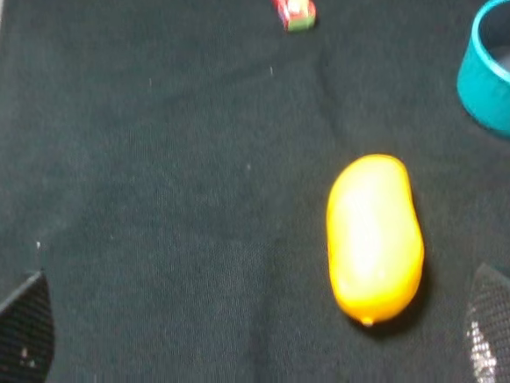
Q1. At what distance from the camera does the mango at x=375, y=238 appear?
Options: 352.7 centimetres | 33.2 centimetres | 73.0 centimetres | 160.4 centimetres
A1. 33.2 centimetres

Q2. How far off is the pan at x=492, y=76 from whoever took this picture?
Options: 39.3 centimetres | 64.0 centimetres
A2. 39.3 centimetres

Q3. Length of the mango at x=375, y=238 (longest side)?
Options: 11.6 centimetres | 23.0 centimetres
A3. 11.6 centimetres

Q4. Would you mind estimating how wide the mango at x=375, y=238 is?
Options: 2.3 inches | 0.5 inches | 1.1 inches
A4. 2.3 inches

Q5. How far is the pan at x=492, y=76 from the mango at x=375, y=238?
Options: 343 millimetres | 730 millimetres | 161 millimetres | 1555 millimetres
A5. 161 millimetres

